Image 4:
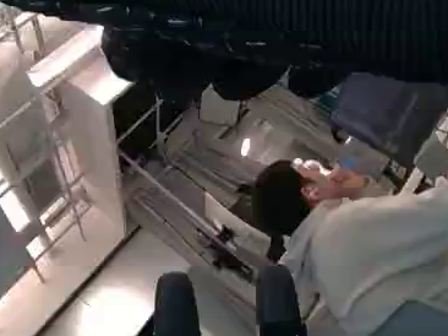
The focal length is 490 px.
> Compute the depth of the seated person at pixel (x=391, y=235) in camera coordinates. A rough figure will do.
104 cm
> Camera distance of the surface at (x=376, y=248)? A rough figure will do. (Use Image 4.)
106 cm
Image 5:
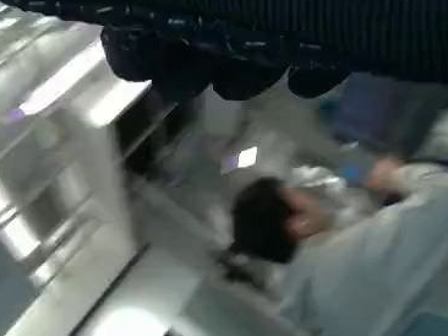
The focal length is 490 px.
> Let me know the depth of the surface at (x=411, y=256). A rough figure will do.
107 cm
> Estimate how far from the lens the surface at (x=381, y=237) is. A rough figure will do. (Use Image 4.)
105 cm
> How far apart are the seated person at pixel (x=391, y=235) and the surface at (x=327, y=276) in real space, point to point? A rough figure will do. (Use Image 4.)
17 cm
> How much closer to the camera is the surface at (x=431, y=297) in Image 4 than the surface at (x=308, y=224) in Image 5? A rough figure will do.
16 cm
